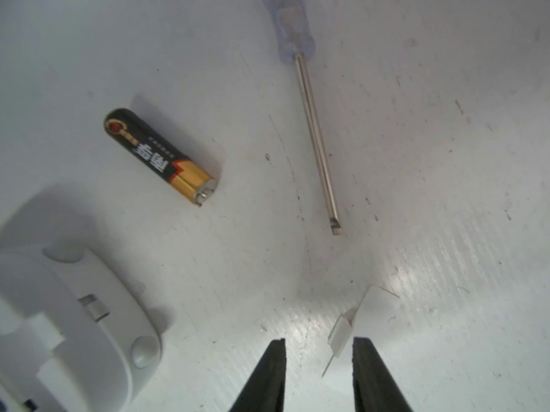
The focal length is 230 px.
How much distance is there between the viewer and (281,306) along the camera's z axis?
0.382 feet

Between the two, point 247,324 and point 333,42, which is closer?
point 333,42

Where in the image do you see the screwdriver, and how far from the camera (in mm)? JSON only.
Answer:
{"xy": [315, 142], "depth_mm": 101}

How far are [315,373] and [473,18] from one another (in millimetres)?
164

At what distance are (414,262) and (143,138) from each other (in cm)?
13.1

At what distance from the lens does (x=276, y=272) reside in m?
0.115

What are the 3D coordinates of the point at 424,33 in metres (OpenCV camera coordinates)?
(0.060, -0.064, 0.087)

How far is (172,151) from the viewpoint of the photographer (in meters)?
0.108

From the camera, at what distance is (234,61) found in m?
0.106

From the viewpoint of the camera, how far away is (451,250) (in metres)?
0.093

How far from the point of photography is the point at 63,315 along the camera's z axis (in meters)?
0.107

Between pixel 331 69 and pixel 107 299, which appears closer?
pixel 331 69

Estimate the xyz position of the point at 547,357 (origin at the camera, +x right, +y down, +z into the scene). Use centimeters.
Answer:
(12.6, 6.6, 8.8)

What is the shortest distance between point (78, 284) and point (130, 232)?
2.8 centimetres

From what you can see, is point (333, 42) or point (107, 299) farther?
point (107, 299)

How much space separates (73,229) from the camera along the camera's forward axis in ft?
0.446

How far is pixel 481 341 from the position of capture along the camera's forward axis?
94 mm

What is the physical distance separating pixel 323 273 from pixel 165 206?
84mm
